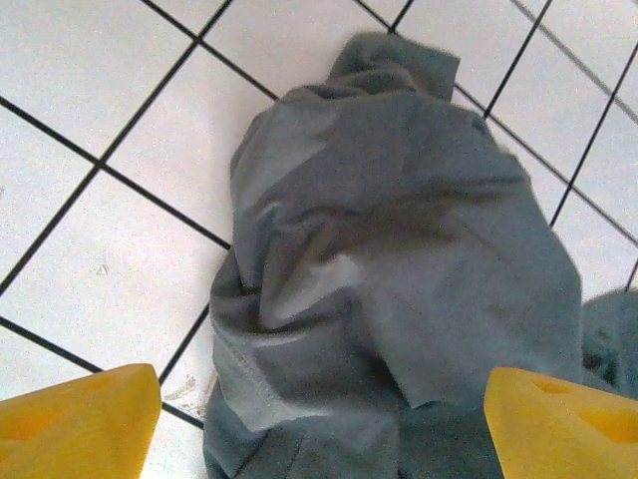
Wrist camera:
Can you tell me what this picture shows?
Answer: A crumpled piece of dark grey fabric lies on a white tiled surface, with two yellow gripper fingers showing at the bottom corners.
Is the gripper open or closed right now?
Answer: It's open.
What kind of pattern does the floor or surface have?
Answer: It has a grid of dark lines dividing the white surface into tile-like squares.
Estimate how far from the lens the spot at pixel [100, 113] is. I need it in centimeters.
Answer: 23.2
